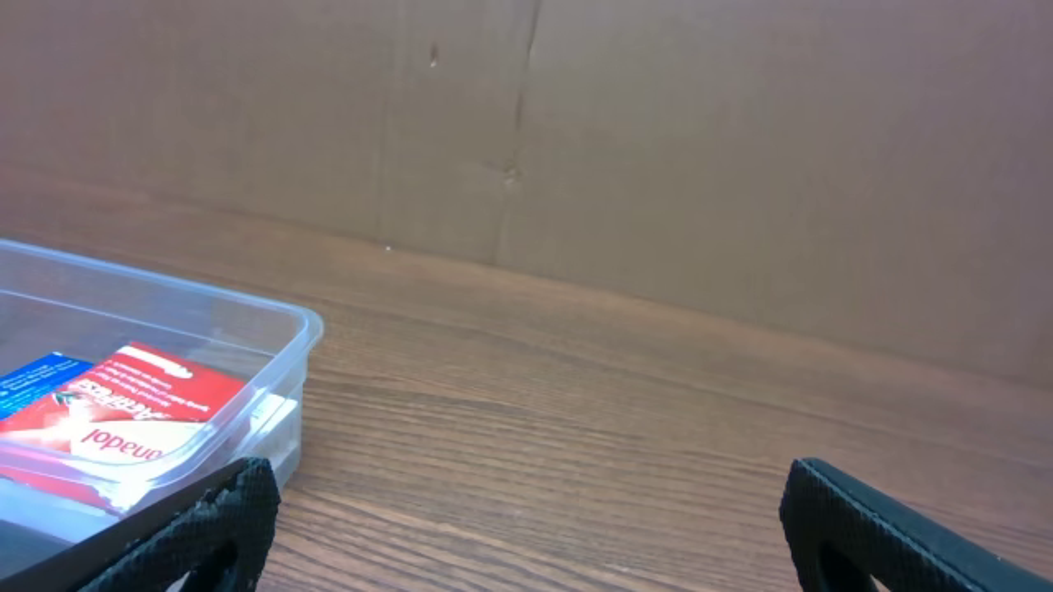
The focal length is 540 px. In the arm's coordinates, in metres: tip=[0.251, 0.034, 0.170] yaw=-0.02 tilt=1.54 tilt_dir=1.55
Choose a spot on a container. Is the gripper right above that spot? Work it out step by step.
Container: at (86, 305)
Where the gripper would land: below the picture
Gap right in the picture ≈ -0.250 m
Gap up in the picture ≈ 0.212 m
Picture right, in the arm's axes = (cos(yaw), sin(yaw)) = (cos(-0.02), sin(-0.02)) = (1.000, -0.020)
Picture up, in the arm's axes = (-sin(yaw), cos(yaw)) = (0.020, 1.000)
Move = gap right * picture right + gap up * picture up = -0.250 * (1.000, -0.020) + 0.212 * (0.020, 1.000) = (-0.246, 0.217) m
Target = tip + move = (0.251, 0.034) + (-0.246, 0.217) = (0.005, 0.251) m
Length of the move = sqrt((-0.246)^2 + 0.217^2) = 0.328 m
Lined up (within 0.02 m)? 0.328 >= 0.02, so no
